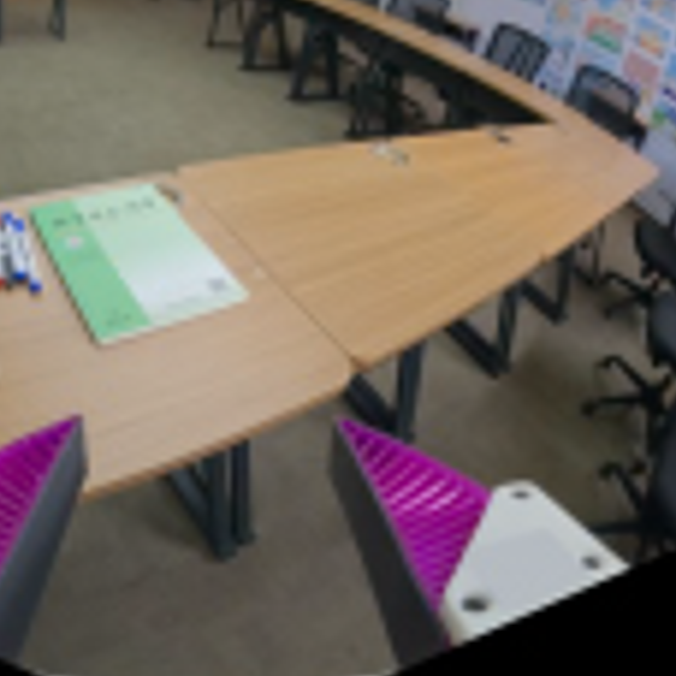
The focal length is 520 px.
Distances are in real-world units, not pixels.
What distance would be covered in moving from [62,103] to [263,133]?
3.963ft

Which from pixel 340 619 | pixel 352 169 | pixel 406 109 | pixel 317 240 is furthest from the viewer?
pixel 406 109

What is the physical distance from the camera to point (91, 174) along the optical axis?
6.673 ft

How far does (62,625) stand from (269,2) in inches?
150.84

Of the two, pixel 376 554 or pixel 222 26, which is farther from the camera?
pixel 222 26

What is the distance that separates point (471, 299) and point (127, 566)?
3.107ft

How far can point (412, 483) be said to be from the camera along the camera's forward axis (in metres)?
0.123

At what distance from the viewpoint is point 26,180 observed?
185.8 centimetres

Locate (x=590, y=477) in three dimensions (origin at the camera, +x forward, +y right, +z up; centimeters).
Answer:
(177.4, 99.8, -57.8)

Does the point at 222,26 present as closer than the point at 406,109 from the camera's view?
No

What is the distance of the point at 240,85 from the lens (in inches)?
130.00

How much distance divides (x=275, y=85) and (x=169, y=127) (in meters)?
1.264

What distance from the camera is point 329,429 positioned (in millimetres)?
1563

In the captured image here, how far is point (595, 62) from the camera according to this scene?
383.2 centimetres

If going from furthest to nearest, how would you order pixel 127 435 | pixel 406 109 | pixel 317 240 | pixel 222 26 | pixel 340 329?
1. pixel 222 26
2. pixel 406 109
3. pixel 317 240
4. pixel 340 329
5. pixel 127 435

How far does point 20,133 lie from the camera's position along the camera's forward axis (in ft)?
6.865

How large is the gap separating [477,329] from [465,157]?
0.940 metres

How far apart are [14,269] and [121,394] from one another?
0.225 m

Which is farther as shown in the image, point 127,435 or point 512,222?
point 512,222

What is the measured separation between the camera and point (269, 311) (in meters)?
0.677

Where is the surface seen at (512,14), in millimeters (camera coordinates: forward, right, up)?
(4157, 1909, 2948)

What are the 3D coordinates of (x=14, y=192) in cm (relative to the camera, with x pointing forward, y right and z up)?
(177.3, -131.6, 56.4)

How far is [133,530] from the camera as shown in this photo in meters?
1.145
